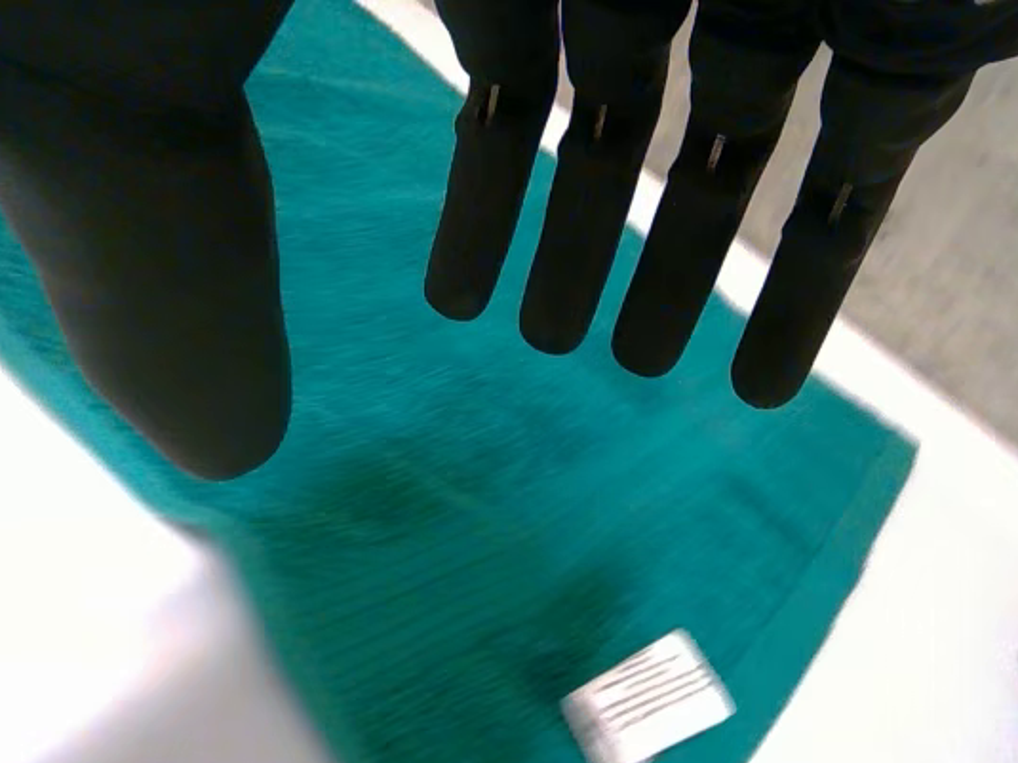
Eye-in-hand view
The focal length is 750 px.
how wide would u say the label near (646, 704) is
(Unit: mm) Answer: 26 millimetres
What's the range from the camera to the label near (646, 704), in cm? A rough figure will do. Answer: 21 centimetres
